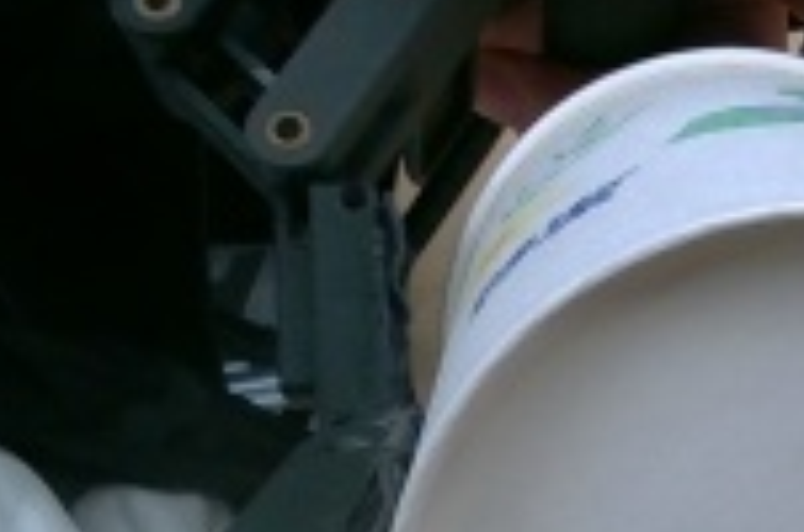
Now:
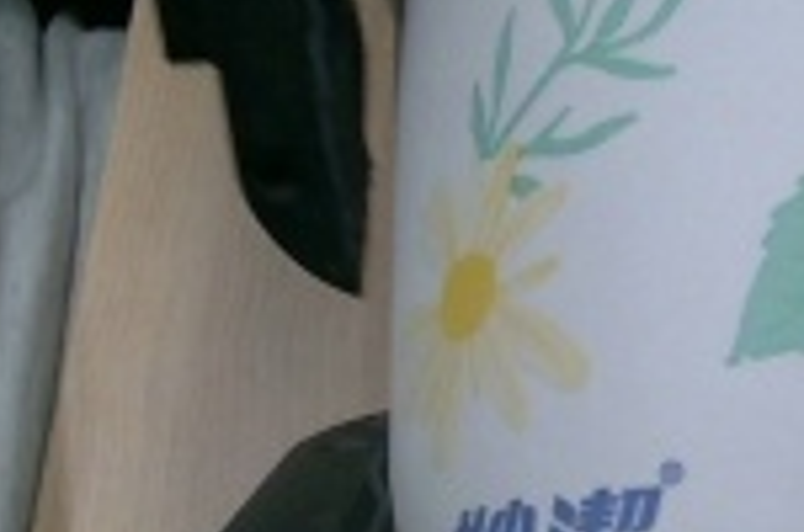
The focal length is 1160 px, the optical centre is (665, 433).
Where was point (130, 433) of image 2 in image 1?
out of view
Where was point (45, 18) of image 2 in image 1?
out of view
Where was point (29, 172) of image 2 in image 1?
out of view
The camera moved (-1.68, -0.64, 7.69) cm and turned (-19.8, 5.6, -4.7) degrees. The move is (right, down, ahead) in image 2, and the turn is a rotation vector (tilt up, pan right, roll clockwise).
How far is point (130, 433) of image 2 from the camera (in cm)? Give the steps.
Match in image 1: out of view, so can't triangulate
Estimated depth ≈ 19.5 cm
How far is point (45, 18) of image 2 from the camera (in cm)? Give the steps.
Match in image 1: out of view, so can't triangulate
Estimated depth ≈ 27.5 cm
